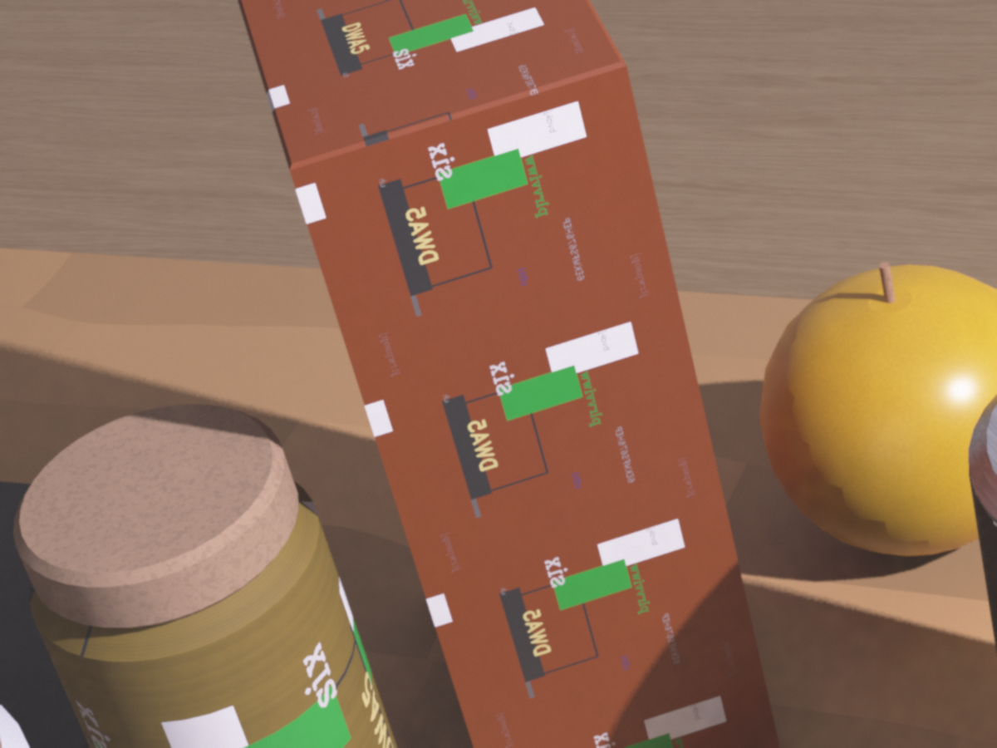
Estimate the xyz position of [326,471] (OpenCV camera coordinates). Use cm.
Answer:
(-4.8, 2.7, 73.2)

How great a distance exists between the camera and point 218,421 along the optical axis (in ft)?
1.833

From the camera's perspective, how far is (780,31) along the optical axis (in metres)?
2.716

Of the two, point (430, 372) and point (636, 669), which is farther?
point (636, 669)

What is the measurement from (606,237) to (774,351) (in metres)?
0.132

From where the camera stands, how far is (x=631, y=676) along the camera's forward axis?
58.1 centimetres

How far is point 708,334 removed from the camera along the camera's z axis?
2.438 feet

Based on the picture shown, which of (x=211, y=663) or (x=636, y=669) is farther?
(x=636, y=669)

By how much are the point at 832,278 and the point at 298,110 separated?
73.28 inches

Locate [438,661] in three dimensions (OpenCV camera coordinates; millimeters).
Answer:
(-15, 72, 657)

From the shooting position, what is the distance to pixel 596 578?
0.564 m

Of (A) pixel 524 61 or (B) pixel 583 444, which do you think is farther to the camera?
(B) pixel 583 444

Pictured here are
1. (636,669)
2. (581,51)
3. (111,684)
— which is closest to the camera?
(581,51)

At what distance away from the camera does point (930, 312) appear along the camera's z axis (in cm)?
61.7

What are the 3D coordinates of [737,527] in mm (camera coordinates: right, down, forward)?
(61, 39, 673)

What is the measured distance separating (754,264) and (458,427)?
1871mm

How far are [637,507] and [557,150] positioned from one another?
0.294ft

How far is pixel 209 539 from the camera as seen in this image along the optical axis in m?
0.526

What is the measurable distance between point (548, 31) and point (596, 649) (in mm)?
141

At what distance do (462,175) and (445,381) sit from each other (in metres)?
0.047

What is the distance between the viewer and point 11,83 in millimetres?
3018

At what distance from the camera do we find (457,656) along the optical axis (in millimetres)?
568

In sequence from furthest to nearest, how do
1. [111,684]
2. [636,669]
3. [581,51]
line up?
1. [636,669]
2. [111,684]
3. [581,51]
